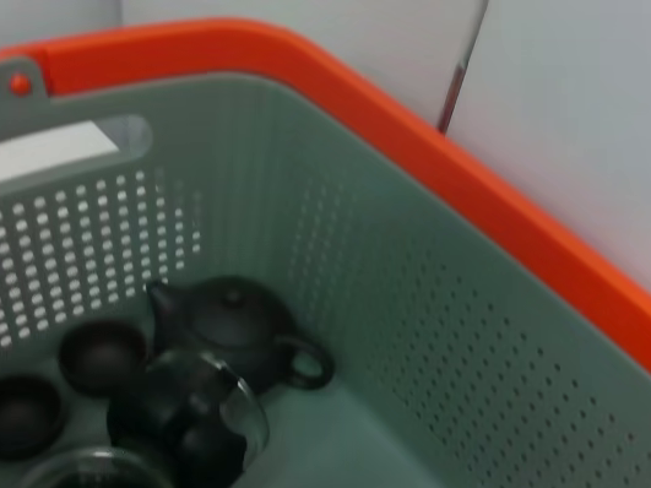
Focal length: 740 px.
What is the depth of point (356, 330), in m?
0.417
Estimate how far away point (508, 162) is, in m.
0.327
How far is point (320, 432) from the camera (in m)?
0.424
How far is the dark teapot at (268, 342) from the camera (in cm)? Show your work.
True span ≈ 11.2 cm
Edges: (149, 295), (334, 368)
Apparent span = √((334 − 149)² + (368 − 295)²) = 199 px
Distance from the camera = focal length × true span / apparent span = 740 × 11.2 / 199 = 41.6 cm
